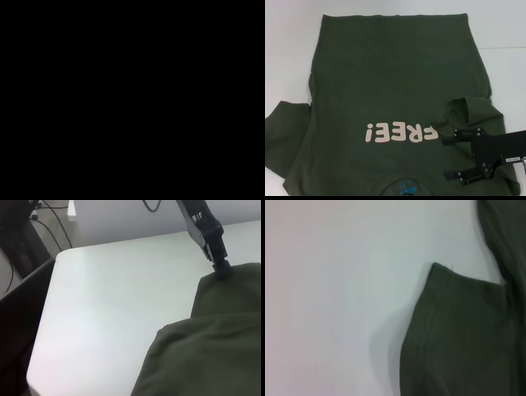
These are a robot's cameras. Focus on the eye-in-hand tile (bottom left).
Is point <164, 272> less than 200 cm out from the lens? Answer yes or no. Yes.
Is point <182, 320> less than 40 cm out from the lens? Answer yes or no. No.
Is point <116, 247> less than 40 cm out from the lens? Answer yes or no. No.
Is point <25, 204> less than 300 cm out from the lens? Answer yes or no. Yes.
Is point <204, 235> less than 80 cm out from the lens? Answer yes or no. Yes.
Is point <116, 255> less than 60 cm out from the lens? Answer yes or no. No.
